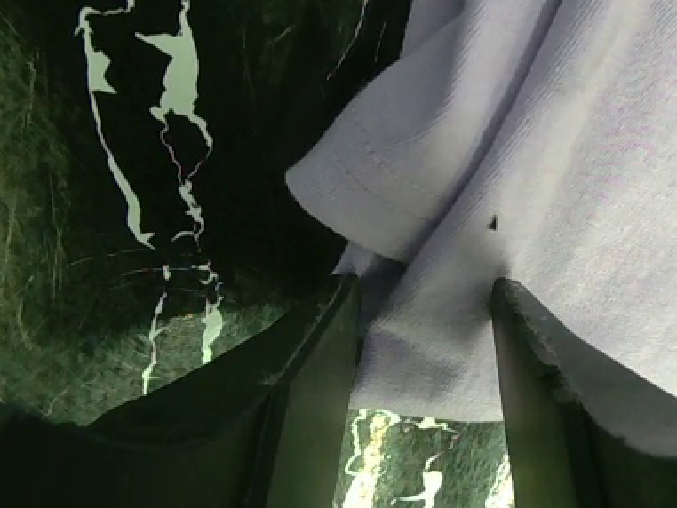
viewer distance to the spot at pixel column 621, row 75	0.127 m.
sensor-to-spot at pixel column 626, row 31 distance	0.120 m.
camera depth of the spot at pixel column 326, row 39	0.125 m.
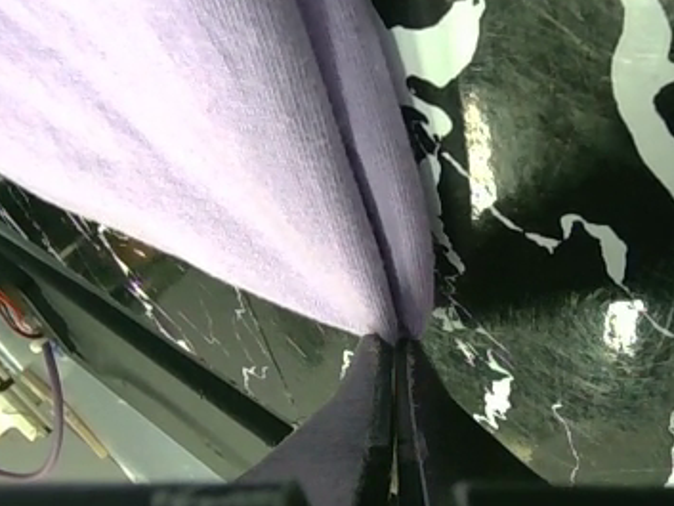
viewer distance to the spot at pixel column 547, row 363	0.133 m.
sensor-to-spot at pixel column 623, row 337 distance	0.113 m.
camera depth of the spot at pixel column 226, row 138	0.128 m.
